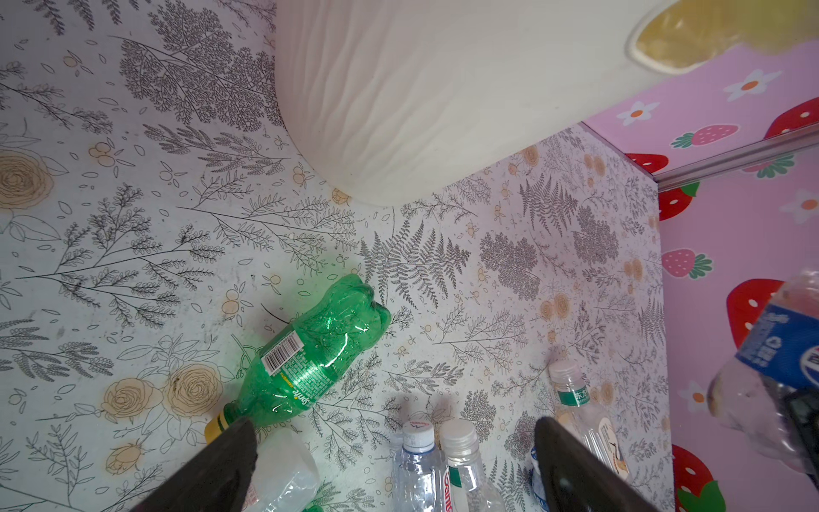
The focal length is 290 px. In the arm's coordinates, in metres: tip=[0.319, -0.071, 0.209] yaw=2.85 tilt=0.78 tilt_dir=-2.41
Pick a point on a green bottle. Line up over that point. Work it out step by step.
Green bottle: pixel (308, 356)
Going straight down, the gripper lands at: (308, 372)
Gap right in the picture ≈ -0.001 m
Gap up in the picture ≈ 0.011 m
Picture right, in the arm's axes = (cos(yaw), sin(yaw)) = (cos(2.85), sin(2.85)) = (-0.958, 0.287)
Picture up, in the arm's axes = (-sin(yaw), cos(yaw)) = (-0.287, -0.958)
Move = gap right · picture right + gap up · picture up = -0.001 · (-0.958, 0.287) + 0.011 · (-0.287, -0.958) = (-0.002, -0.011) m
Target = tip + move = (0.319, -0.071) + (-0.002, -0.011) = (0.317, -0.082) m
Distance to move = √((-0.002)² + (-0.011)²) = 0.011 m
Lined up to begin with (within 0.02 m)? 0.011 < 0.02, so yes
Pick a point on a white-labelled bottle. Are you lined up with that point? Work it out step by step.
White-labelled bottle: pixel (584, 418)
Going straight down, the gripper lands at: (308, 372)
Gap right in the picture ≈ 0.380 m
Gap up in the picture ≈ -0.088 m
Picture right, in the arm's axes = (cos(yaw), sin(yaw)) = (cos(2.85), sin(2.85)) = (-0.958, 0.287)
Picture up, in the arm's axes = (-sin(yaw), cos(yaw)) = (-0.287, -0.958)
Move = gap right · picture right + gap up · picture up = 0.380 · (-0.958, 0.287) + (-0.088) · (-0.287, -0.958) = (-0.339, 0.193) m
Target = tip + move = (0.319, -0.071) + (-0.339, 0.193) = (-0.020, 0.122) m
Distance to move = √((-0.339)² + 0.193²) = 0.390 m
Lined up (within 0.02 m)? 0.390 ≥ 0.02, so no
